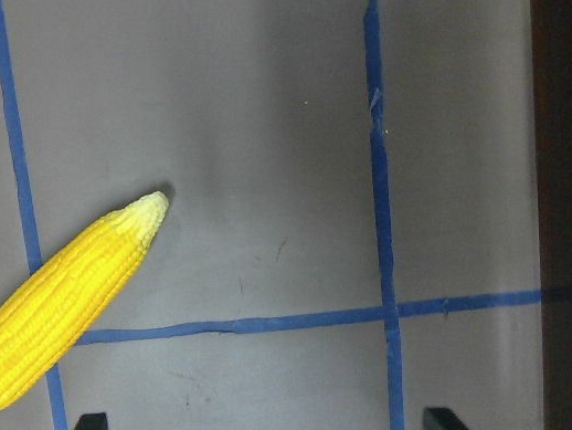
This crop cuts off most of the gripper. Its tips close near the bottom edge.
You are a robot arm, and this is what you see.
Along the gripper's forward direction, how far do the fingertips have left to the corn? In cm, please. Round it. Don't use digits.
Sixteen centimetres.
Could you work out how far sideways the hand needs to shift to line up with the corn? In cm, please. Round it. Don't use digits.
Twelve centimetres to the left.
